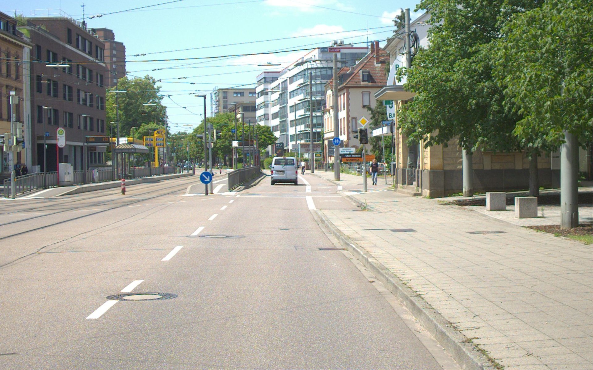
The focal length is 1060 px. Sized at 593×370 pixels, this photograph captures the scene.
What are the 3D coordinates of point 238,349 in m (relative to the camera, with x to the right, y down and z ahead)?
(-0.46, 1.37, 8.65)

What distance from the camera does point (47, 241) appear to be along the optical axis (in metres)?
21.4

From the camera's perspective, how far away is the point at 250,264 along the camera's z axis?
16325mm

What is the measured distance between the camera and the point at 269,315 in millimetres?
10722

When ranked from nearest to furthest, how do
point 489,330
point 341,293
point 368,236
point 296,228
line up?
point 489,330 < point 341,293 < point 368,236 < point 296,228

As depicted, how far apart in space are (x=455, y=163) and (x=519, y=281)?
27.1 m

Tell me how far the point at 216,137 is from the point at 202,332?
41974mm

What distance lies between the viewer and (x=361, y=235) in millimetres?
21522

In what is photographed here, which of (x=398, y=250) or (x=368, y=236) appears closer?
(x=398, y=250)

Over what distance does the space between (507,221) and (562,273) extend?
1250 centimetres

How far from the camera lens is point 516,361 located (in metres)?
7.67

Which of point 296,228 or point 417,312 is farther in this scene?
point 296,228

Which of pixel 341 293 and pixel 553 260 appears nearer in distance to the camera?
pixel 341 293

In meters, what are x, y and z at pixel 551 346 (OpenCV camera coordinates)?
(1.96, 1.25, 8.08)

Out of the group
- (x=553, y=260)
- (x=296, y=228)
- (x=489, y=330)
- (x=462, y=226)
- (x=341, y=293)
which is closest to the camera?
(x=489, y=330)

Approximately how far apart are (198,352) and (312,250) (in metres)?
10.6

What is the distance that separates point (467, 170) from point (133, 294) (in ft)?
92.5

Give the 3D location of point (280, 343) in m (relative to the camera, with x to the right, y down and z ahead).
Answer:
(-0.12, 1.38, 9.05)

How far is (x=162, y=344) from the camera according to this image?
8902mm

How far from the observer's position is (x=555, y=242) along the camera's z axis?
18396 mm

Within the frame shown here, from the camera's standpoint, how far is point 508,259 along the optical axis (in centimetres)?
1535

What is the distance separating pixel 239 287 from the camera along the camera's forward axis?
13217 mm

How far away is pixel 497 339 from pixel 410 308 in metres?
2.97
